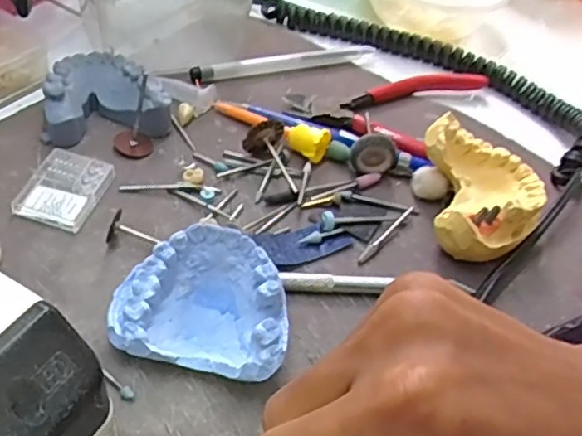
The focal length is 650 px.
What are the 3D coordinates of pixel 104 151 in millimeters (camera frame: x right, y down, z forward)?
(-100, -35, 339)

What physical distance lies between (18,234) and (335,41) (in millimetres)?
264

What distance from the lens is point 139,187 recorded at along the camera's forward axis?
0.326 m

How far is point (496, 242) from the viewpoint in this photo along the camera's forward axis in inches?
12.44

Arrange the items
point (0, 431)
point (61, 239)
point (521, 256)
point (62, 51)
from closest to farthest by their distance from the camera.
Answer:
1. point (0, 431)
2. point (61, 239)
3. point (521, 256)
4. point (62, 51)

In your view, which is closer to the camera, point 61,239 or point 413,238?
point 61,239

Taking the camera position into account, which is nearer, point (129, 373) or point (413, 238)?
point (129, 373)

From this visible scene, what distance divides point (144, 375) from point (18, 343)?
3.18 inches

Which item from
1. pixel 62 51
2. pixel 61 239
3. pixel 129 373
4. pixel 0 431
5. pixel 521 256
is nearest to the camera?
pixel 0 431

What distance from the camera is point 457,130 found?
1.107 feet

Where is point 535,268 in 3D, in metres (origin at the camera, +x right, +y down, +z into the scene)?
(0.119, 0.026, 0.332)

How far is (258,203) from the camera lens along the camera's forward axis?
13.03 inches

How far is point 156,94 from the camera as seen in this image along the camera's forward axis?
348mm

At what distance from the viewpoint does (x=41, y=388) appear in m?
0.179

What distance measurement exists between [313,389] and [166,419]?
0.283 ft

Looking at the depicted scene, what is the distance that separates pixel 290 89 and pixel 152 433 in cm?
24.0

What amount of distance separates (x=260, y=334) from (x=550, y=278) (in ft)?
0.534

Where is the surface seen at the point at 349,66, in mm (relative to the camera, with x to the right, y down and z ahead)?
(37, -100, 442)

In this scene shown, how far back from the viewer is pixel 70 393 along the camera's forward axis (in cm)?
18.5

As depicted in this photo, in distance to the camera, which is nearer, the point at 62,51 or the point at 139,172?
the point at 139,172

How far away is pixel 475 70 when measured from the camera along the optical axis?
450mm

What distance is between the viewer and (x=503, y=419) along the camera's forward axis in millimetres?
157
